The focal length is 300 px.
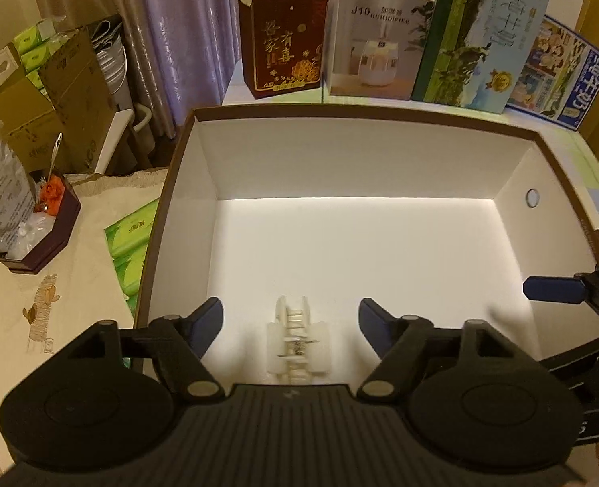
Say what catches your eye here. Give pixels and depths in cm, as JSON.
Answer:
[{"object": "brown tray", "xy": [46, 232], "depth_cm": 52.5}, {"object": "white humidifier box", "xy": [379, 44], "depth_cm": 33.2}, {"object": "green tissue pack", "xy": [132, 252], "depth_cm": 46.9}]

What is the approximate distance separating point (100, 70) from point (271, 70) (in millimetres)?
891

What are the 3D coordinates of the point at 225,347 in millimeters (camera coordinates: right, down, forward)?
(-61, 87, 233)

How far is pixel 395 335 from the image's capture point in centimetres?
10.8

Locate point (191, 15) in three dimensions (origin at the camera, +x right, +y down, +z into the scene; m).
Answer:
(-0.468, -0.991, 0.952)

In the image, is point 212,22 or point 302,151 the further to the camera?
point 212,22

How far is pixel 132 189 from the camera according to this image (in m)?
0.657

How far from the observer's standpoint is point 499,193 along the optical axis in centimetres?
30.4

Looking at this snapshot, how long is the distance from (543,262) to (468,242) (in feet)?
0.302

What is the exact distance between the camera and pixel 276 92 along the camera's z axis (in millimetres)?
399

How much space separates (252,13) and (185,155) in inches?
9.43

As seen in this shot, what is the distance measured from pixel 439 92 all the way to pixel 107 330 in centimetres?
51.0

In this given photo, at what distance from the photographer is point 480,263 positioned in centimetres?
27.6

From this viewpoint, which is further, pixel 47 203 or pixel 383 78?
pixel 47 203

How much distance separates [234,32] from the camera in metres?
1.078

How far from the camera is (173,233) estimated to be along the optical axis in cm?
17.6

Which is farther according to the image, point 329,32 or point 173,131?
point 173,131

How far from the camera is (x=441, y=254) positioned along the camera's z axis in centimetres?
28.1
